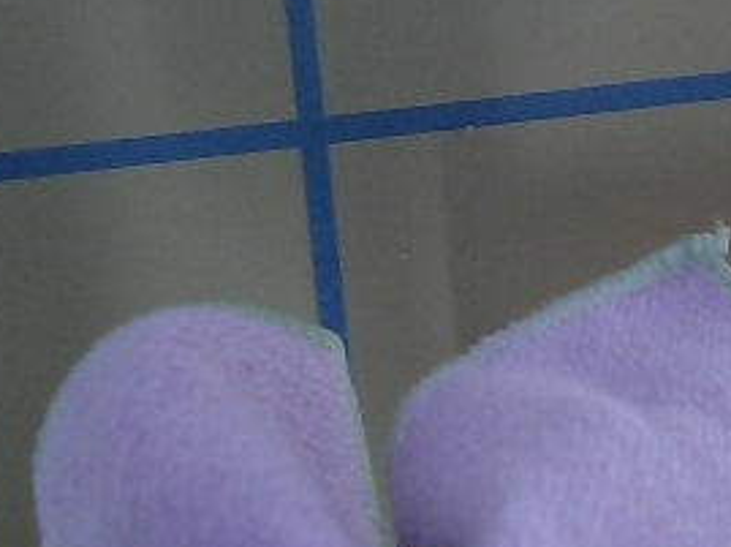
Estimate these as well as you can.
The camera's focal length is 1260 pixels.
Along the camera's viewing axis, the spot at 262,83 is 17.8 in out.
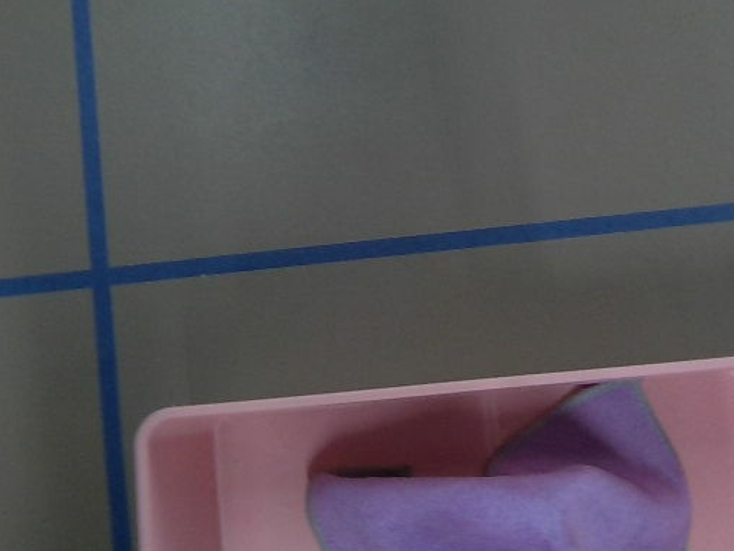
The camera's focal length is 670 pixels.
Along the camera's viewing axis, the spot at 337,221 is 14.9 in out.
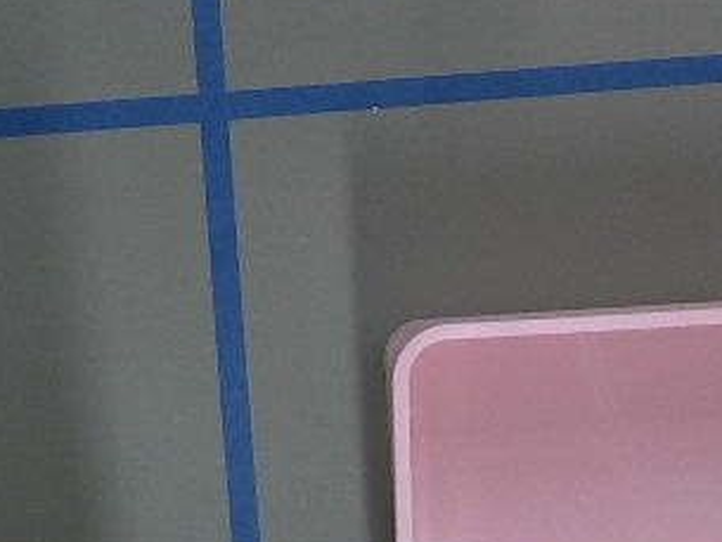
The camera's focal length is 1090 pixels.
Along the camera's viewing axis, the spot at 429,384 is 15.3 in out.
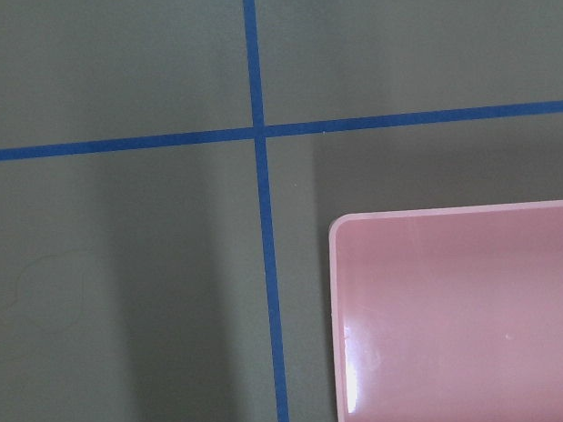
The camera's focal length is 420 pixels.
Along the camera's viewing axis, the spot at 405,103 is 14.4 in out.
